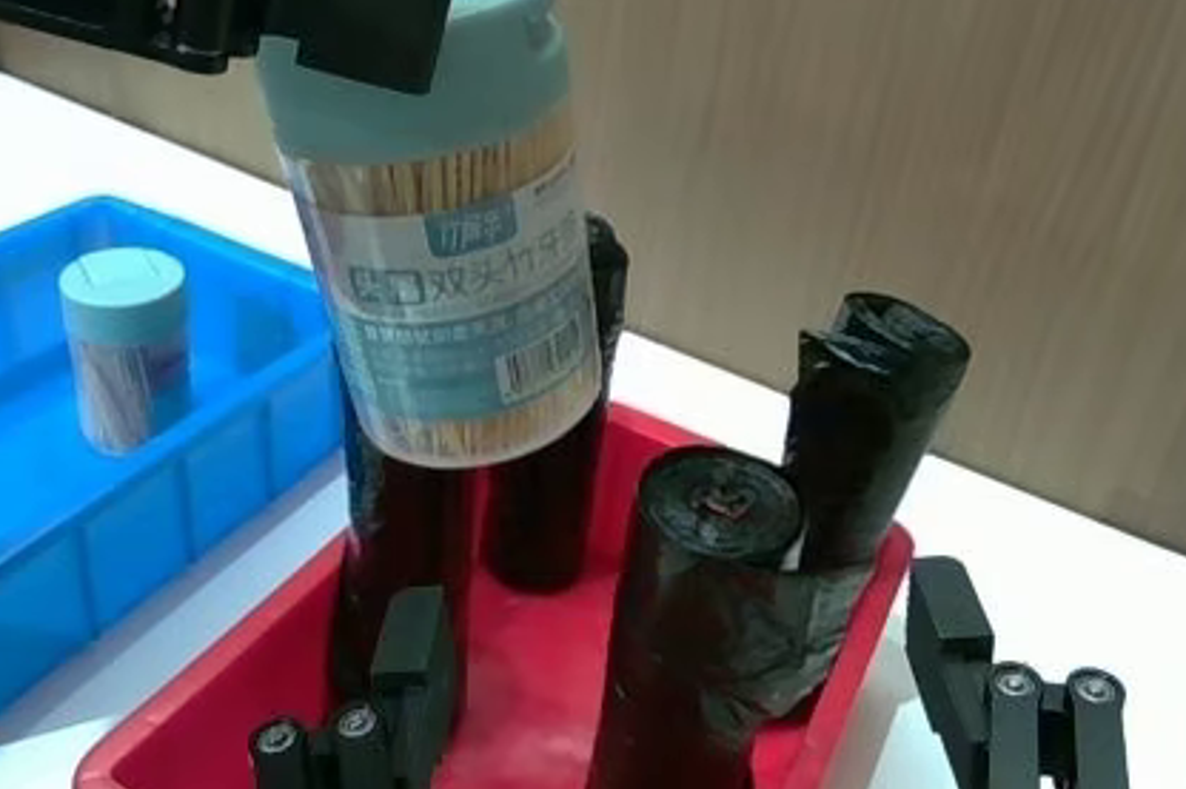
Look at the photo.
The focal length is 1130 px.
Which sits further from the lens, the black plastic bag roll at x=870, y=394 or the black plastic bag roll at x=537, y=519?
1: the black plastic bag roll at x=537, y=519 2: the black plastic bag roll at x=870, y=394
1
